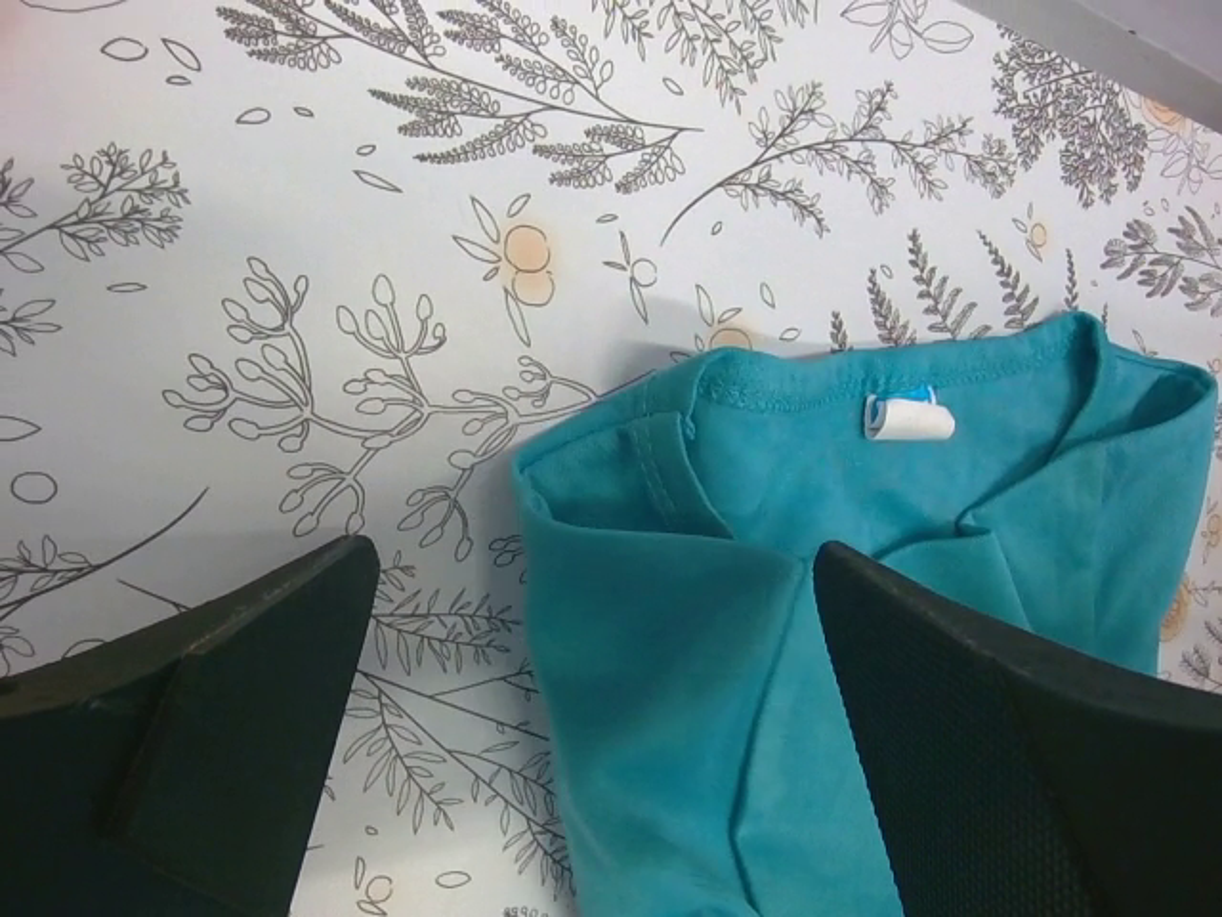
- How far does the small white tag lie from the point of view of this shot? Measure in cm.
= 20.4
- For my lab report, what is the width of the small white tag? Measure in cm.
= 1.3
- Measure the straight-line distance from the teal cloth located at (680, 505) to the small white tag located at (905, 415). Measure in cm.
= 7.5
